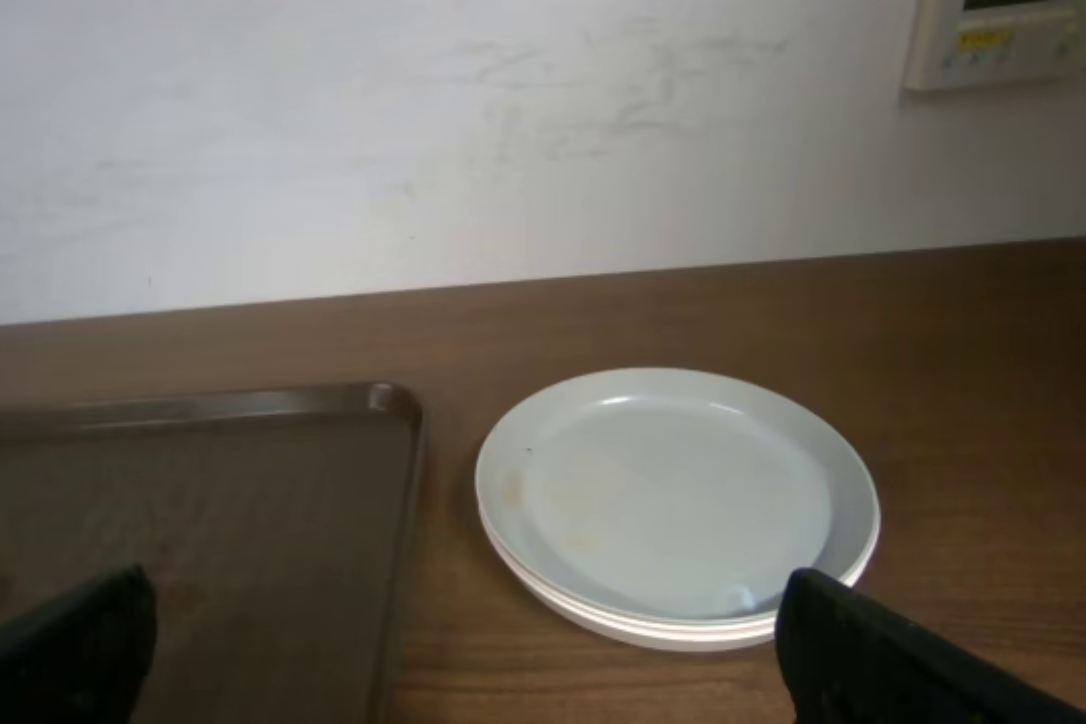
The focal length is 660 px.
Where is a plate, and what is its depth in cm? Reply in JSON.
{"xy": [672, 485], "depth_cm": 34.2}
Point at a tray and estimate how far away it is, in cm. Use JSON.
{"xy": [242, 489], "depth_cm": 38.7}
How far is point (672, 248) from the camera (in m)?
0.601
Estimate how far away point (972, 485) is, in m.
0.330
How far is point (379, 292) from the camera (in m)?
0.630
